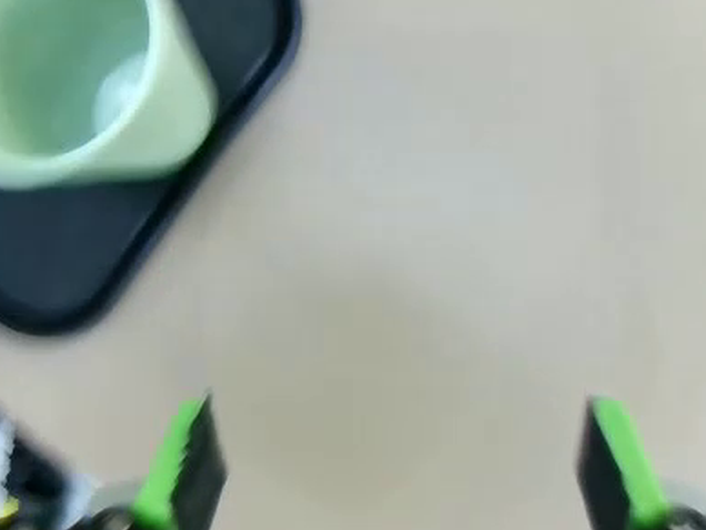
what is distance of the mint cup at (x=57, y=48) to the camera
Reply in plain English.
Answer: In camera coordinates, the mint cup at (x=57, y=48) has a depth of 26.8 centimeters.
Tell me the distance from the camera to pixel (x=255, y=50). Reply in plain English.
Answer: In camera coordinates, pixel (x=255, y=50) has a depth of 33.5 centimeters.
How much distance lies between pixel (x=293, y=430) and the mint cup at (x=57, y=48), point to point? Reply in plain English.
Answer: Measured in 3D, the distance from pixel (x=293, y=430) to the mint cup at (x=57, y=48) is 23.4 centimeters.
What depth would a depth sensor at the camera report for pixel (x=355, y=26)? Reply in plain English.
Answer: The image puts pixel (x=355, y=26) at a depth of 34.1 centimeters.
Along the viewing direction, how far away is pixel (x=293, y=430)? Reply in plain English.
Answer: The distance from the camera to pixel (x=293, y=430) comes out to 36.3 centimeters.
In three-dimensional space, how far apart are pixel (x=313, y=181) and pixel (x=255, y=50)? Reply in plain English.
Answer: The distance of pixel (x=313, y=181) from pixel (x=255, y=50) is about 7.7 centimeters.
